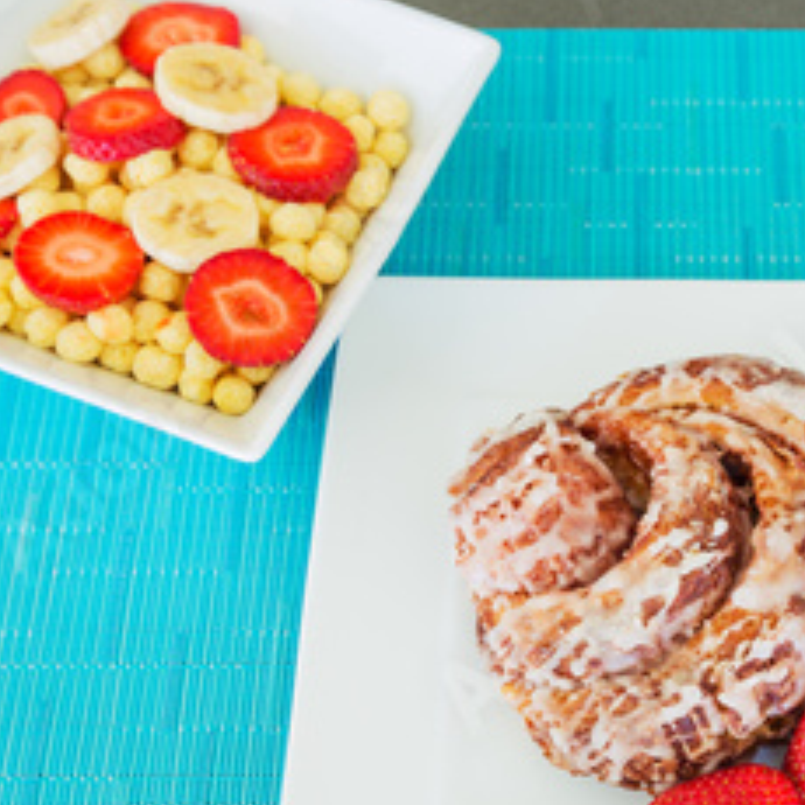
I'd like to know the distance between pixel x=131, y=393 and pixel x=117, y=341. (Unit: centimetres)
1.4 centimetres
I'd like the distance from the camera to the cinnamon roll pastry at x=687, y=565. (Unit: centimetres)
53.7 centimetres
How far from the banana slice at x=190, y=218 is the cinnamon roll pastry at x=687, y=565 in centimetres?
16.5 centimetres
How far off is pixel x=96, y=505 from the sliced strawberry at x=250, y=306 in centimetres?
7.7 centimetres
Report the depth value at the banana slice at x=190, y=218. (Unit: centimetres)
59.0 centimetres
